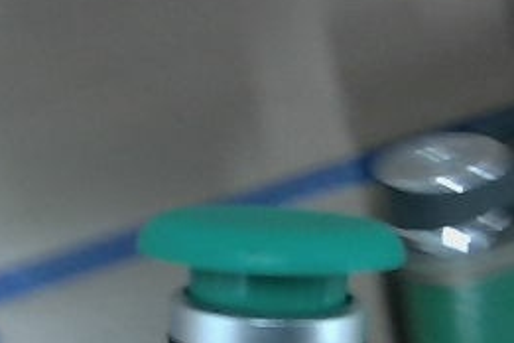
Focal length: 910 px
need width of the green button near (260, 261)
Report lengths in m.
0.016m
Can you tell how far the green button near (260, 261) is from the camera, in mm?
130mm
